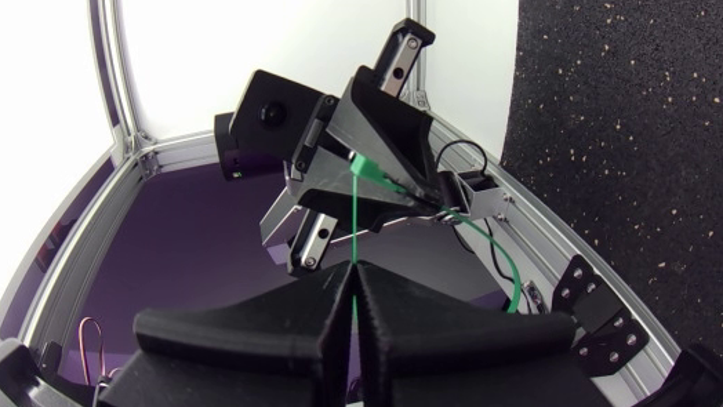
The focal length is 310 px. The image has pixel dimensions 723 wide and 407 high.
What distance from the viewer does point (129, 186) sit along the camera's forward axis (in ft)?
1.94

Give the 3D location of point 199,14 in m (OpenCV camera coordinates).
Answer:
(-0.375, -0.430, 0.555)

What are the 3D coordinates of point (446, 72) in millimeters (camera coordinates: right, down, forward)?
(190, -289, 636)

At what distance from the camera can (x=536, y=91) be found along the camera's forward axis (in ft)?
1.24

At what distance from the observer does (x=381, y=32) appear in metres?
0.69

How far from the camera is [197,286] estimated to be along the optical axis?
143.6 cm

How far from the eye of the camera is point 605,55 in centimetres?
24.5

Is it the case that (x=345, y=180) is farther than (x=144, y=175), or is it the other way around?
(x=144, y=175)

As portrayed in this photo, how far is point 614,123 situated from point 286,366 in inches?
15.23

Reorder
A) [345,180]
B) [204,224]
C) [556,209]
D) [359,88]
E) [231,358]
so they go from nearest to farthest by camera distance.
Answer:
[231,358], [345,180], [359,88], [556,209], [204,224]

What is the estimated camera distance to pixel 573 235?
1.159 feet

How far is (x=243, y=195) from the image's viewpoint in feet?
6.47

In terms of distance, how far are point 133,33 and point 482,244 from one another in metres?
0.95

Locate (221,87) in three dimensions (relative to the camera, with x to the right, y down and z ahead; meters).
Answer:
(-0.343, -0.279, 0.674)

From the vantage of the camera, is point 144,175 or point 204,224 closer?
point 144,175

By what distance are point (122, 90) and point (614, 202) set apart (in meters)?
0.95

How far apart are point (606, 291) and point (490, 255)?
1.092 feet

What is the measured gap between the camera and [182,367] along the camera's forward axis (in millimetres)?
39

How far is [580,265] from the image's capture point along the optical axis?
0.32 meters

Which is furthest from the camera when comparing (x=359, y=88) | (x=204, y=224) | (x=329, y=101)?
(x=204, y=224)

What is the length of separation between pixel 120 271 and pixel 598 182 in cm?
205.0

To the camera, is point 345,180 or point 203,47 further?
point 203,47

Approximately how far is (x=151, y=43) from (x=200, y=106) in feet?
0.71
